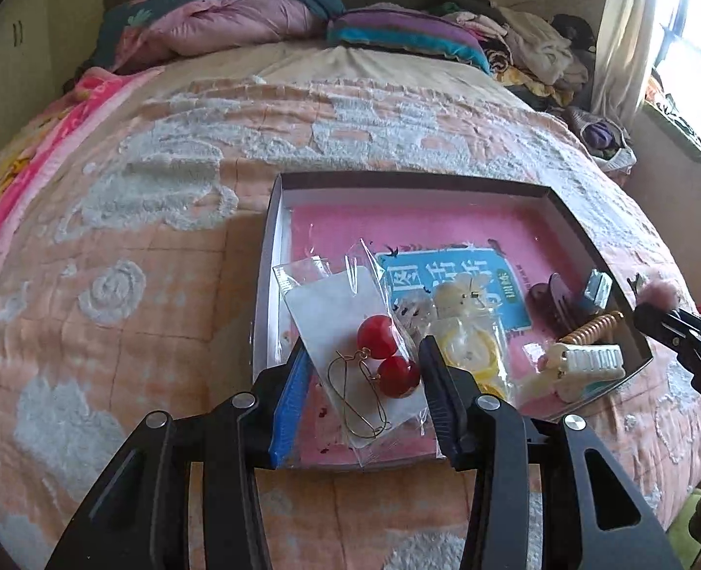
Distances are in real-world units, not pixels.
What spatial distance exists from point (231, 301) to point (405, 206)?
179mm

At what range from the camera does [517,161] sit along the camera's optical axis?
0.39 m

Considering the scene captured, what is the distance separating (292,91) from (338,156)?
22.1cm

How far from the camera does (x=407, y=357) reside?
0.11 m

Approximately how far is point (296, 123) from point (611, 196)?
0.55 meters

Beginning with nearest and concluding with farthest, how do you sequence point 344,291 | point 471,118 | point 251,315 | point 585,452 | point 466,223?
point 585,452 → point 344,291 → point 251,315 → point 466,223 → point 471,118

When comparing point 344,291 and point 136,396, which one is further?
point 136,396

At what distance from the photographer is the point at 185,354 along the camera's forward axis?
7.05 inches

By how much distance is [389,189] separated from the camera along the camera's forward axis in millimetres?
270

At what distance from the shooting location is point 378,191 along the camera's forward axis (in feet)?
0.88

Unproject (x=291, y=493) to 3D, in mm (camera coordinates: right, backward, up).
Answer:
(-34, -137, -117)

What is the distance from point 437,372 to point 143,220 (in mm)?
299

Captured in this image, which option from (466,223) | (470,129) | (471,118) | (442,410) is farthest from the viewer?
(471,118)

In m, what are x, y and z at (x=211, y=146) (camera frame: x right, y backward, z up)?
(-0.181, -0.329, 0.176)

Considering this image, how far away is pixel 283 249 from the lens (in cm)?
23.7

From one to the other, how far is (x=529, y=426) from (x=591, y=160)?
2.427 ft

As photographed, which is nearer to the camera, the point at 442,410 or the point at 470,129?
the point at 442,410

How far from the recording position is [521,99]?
1182 millimetres

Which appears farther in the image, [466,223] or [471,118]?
[471,118]

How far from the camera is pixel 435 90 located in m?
0.51

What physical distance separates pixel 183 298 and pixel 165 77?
86.5 centimetres

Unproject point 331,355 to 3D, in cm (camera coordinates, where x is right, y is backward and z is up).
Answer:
(-0.7, -10.9, -2.6)

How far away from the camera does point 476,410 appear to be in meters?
0.07
